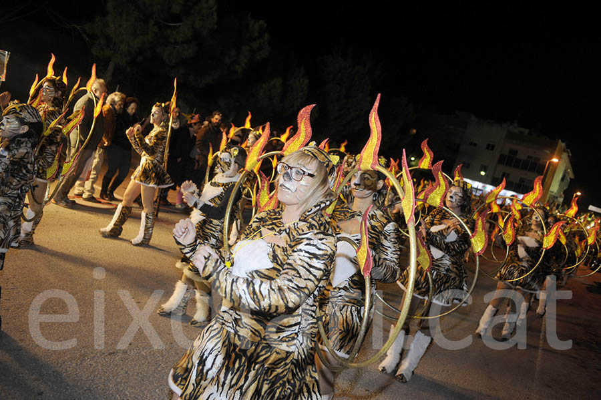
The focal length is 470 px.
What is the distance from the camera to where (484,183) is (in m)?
67.5

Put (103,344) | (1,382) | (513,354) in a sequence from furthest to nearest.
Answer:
1. (513,354)
2. (103,344)
3. (1,382)

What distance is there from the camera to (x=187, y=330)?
482cm

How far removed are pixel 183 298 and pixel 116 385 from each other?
155cm

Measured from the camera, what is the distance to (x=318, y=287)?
2.24m

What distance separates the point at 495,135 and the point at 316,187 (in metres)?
72.6

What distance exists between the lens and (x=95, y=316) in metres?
4.50

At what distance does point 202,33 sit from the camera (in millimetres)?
16625

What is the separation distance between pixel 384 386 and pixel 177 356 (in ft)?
6.77

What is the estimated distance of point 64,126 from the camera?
550cm

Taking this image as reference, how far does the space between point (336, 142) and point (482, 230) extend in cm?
2322

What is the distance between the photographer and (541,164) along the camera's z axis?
68.5 meters

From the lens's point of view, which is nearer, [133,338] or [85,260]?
[133,338]

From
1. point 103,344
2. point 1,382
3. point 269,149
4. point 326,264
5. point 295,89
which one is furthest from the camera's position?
point 295,89

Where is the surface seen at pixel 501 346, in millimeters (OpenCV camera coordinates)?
(3148, 2286, 7336)

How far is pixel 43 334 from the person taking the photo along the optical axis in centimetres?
393

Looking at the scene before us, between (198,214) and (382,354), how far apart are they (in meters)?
3.48

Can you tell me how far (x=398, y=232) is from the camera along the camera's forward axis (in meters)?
3.80

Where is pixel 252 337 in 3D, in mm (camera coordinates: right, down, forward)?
(-230, 661, 2256)

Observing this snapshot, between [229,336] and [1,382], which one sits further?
[1,382]

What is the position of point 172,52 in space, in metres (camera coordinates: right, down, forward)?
(-4.51, -5.20, 16.53)

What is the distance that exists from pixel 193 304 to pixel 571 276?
13.7 metres

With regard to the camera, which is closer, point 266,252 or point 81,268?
point 266,252
